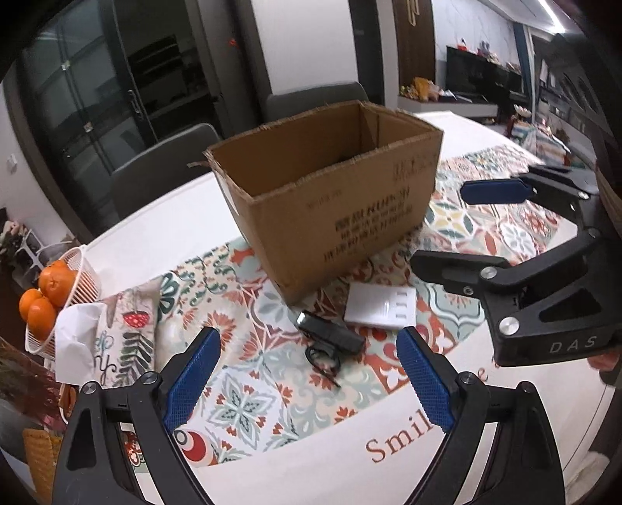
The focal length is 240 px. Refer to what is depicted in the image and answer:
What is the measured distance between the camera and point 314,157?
0.319 metres

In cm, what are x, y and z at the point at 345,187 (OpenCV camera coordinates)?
(3.0, -6.3, 18.7)

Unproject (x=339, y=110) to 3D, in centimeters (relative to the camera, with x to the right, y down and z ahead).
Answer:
(4.4, -21.6, 28.3)

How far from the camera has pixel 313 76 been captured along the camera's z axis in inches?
43.63

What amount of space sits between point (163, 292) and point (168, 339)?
0.278 feet

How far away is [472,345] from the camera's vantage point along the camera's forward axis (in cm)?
20.4

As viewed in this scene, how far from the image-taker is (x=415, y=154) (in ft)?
0.672

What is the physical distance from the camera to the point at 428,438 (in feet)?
0.516

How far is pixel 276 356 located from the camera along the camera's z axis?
237mm

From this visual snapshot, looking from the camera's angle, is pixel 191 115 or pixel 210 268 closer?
pixel 210 268

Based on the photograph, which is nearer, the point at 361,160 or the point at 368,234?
the point at 361,160

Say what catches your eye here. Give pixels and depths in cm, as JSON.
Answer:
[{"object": "black gadget", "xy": [331, 340], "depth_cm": 21.3}, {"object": "cardboard box", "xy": [331, 202], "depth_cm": 19.0}, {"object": "patterned cloth", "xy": [249, 408], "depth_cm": 20.3}]

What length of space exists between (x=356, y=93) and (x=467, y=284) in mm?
881

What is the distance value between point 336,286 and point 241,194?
164 mm

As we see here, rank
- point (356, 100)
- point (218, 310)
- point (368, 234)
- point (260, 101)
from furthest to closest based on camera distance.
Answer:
point (260, 101) → point (356, 100) → point (218, 310) → point (368, 234)

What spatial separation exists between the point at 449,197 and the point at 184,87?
3304 millimetres

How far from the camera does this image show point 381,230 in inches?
10.44

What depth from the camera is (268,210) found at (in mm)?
164
